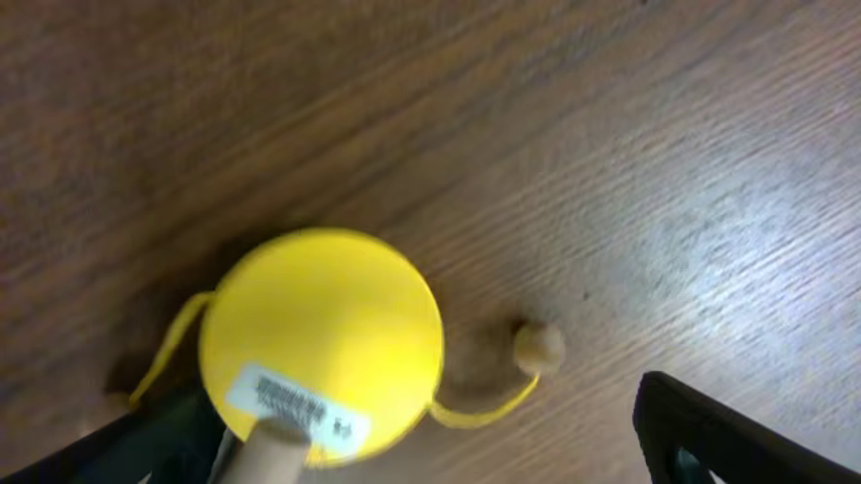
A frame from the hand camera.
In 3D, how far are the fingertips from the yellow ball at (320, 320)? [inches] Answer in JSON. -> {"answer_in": 1.2}
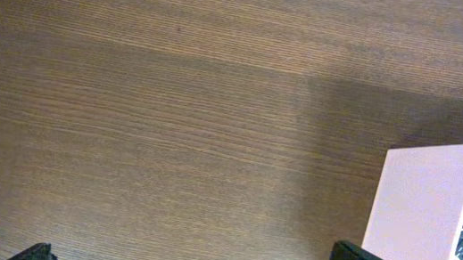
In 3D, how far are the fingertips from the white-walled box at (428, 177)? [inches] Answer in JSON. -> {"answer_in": 9.4}
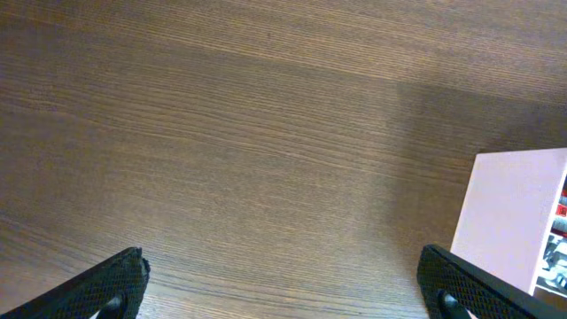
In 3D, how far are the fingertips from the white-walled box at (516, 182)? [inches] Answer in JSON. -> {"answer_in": 9.4}
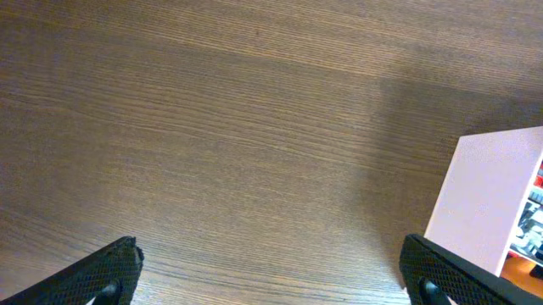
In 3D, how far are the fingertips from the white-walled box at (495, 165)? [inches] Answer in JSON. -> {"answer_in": 9.6}
